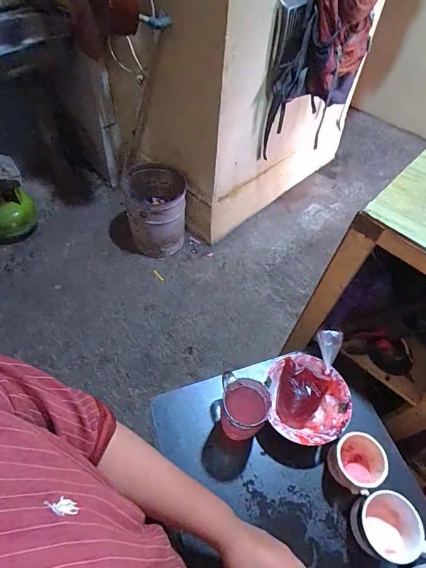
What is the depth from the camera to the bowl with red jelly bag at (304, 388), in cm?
62.7
